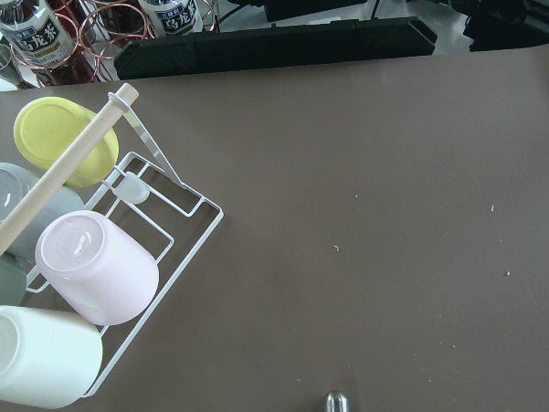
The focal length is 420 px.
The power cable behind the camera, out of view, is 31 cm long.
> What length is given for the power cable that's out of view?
31 cm
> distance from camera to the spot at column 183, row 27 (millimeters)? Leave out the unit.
511
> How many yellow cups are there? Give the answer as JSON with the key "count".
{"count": 1}
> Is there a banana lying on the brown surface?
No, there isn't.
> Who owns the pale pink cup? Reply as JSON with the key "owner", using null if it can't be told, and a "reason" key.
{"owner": null, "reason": "The photo doesn't show who owns the cup."}
